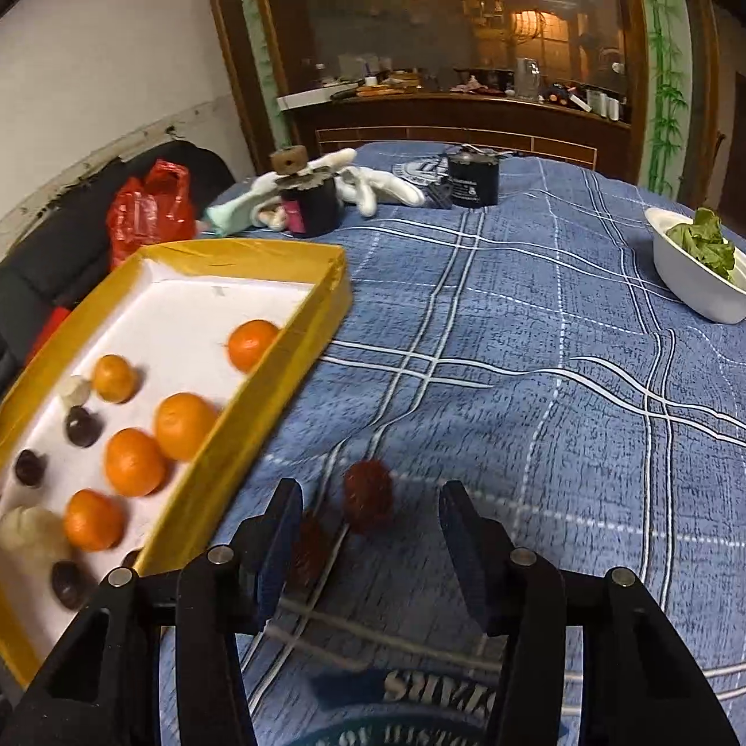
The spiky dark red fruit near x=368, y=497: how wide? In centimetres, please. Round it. 2
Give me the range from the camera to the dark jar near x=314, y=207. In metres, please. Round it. 0.30
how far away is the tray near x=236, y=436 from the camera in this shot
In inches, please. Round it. 6
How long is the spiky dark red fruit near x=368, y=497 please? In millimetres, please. 29
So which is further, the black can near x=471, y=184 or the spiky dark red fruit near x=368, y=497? black can
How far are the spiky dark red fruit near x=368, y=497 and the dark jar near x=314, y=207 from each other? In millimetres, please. 277
